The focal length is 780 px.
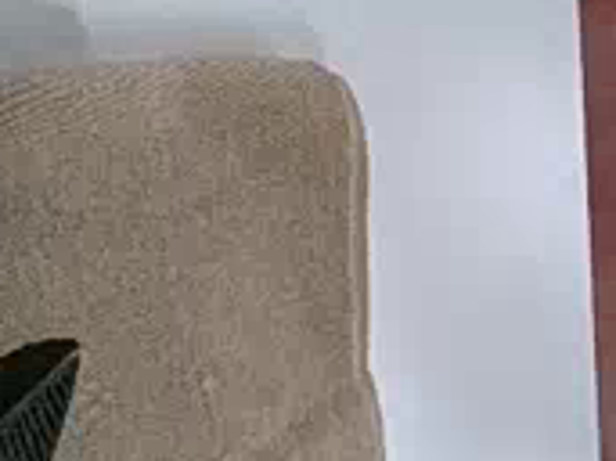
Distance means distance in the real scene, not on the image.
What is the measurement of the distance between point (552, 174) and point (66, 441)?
332 millimetres

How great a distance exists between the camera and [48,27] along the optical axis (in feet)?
0.712

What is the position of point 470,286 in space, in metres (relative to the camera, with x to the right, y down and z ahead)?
(0.086, 0.029, 0.409)

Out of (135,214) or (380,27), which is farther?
(380,27)

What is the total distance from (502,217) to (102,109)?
0.256 meters

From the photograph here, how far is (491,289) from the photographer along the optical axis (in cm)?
42.8

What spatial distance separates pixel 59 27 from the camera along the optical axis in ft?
0.719

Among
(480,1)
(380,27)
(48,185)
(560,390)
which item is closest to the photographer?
(48,185)

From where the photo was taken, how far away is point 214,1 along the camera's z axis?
25.8cm

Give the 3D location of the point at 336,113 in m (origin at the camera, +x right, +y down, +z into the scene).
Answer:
(0.012, -0.047, 0.307)

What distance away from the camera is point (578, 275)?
0.515 meters

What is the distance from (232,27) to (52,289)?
0.103m

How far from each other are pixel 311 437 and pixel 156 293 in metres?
0.106

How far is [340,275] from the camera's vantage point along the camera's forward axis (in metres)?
0.325

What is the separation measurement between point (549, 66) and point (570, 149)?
6.2cm

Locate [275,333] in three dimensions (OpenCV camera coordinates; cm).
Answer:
(-1.1, 3.8, 30.1)

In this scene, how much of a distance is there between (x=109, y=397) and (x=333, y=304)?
104 mm

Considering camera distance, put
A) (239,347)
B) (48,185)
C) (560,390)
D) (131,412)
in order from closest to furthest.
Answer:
1. (48,185)
2. (131,412)
3. (239,347)
4. (560,390)

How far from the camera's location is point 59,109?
22.3cm

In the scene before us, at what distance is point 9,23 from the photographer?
0.209 m

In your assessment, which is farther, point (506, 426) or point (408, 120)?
point (506, 426)

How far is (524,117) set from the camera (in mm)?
430

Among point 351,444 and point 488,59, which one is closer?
point 351,444
